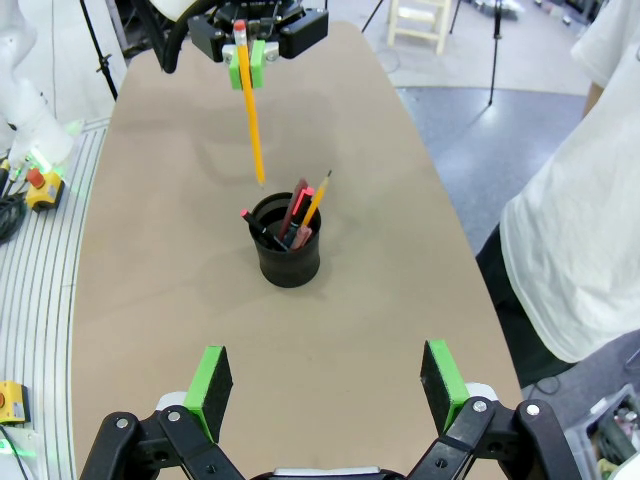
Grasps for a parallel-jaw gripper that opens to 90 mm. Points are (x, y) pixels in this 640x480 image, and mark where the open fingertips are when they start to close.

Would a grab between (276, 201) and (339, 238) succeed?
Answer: No

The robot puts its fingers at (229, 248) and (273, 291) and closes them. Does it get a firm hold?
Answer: No

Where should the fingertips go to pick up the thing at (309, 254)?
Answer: [[274, 185], [328, 230]]

